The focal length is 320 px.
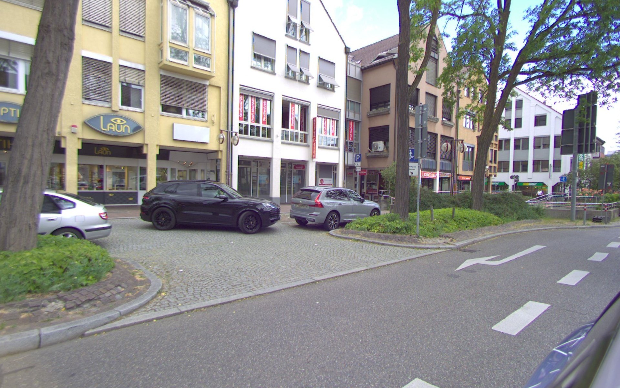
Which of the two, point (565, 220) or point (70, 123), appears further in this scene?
point (565, 220)

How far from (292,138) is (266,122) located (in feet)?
12.4

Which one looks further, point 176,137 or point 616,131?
point 616,131

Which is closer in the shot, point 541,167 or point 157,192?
point 157,192

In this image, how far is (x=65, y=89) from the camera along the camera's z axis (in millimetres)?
5018

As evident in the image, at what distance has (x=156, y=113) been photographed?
16015 mm

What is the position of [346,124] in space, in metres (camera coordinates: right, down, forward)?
(3.14, -4.88, 24.92)

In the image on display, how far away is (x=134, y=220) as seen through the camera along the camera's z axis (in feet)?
42.4

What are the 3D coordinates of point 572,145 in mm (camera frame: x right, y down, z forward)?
(13931, -2274, 16775)

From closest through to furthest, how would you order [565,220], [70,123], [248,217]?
[248,217]
[70,123]
[565,220]

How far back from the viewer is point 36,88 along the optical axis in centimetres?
471

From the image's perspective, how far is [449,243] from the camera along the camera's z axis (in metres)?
8.97

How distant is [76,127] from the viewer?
1390 cm

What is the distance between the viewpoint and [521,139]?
5235cm

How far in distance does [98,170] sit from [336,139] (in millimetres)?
16161

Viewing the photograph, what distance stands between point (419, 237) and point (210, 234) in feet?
21.0

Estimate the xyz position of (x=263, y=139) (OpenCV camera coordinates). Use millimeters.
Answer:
(-2697, -3061, 20143)

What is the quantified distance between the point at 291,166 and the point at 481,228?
16.4 meters

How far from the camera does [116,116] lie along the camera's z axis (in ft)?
48.5

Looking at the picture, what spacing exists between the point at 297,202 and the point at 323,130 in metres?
12.1

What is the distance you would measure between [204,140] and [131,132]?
11.9 feet

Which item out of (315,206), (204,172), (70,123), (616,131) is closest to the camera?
(315,206)

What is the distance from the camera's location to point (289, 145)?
21.6 meters
